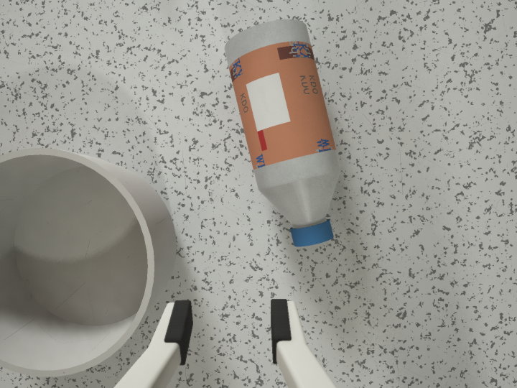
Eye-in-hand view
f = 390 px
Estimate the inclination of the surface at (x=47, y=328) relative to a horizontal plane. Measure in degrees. 84 deg
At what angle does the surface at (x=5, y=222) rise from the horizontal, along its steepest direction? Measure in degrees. 84 deg
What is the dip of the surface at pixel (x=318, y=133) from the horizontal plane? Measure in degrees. 38 deg
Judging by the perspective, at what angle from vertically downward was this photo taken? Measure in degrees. 4 deg
